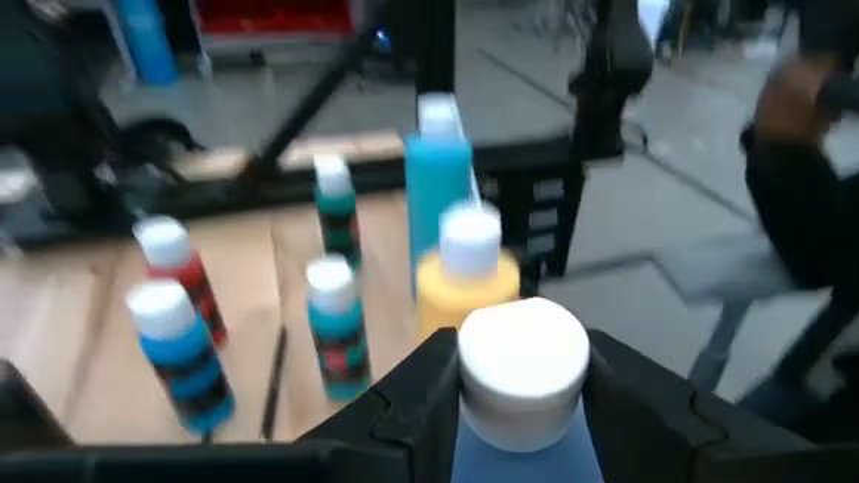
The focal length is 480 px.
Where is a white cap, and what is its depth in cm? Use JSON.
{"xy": [522, 338], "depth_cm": 9.8}
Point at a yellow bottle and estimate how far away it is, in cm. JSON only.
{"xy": [468, 273], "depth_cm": 21.9}
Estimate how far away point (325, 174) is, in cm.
40.5
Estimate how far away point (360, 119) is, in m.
3.142
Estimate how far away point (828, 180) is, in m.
0.522
